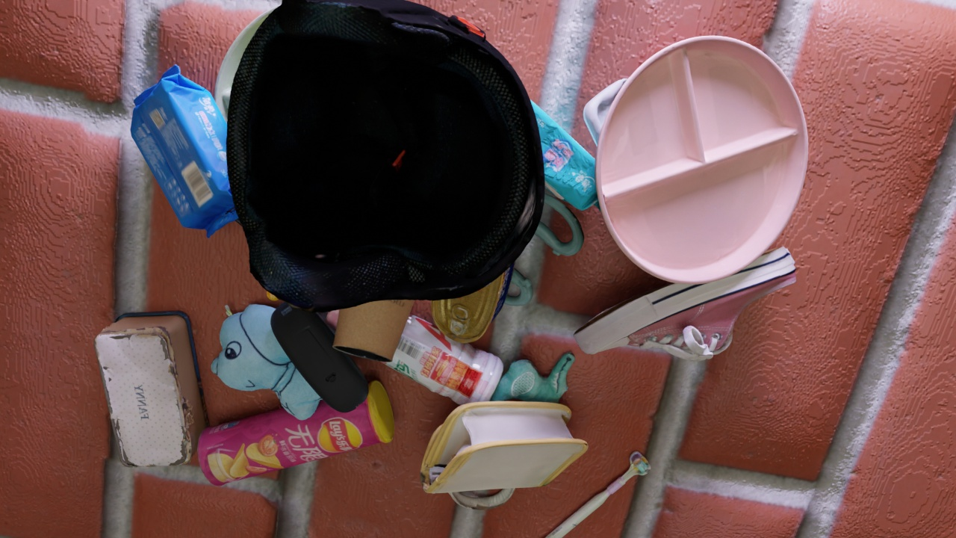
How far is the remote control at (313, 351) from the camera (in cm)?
71.3
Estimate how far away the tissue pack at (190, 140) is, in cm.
68.3
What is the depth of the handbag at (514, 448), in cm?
77.2
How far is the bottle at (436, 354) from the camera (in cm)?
75.4
